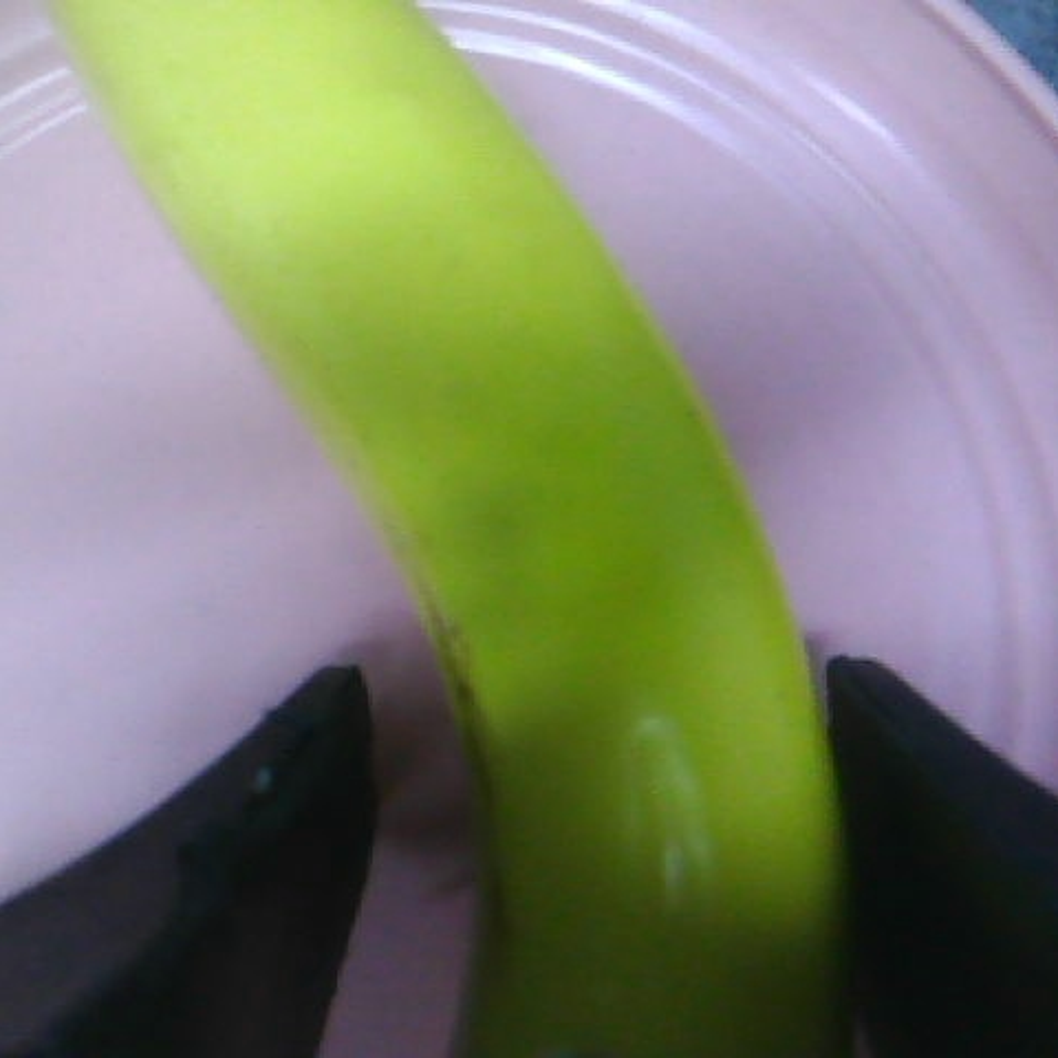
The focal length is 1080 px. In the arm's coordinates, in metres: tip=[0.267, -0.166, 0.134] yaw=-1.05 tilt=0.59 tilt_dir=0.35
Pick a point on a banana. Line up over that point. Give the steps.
Banana: at (552, 571)
Where the gripper would land: (592, 794)
Offset right in the image ≈ -0.007 m
Offset up in the image ≈ 0.019 m
Image right, in the arm's axes = (cos(yaw), sin(yaw)) = (cos(-1.05), sin(-1.05)) = (0.498, -0.867)
Image up, in the arm's axes = (-sin(yaw), cos(yaw)) = (0.867, 0.498)
Move = offset right * image right + offset up * image up = -0.007 * (0.498, -0.867) + 0.019 * (0.867, 0.498) = (0.013, 0.016) m
Target = tip + move = (0.267, -0.166) + (0.013, 0.016) = (0.280, -0.150) m
Length of the move = sqrt(0.013^2 + 0.016^2) = 0.021 m
Already lined up (within 0.02 m)? 0.021 >= 0.02, so no
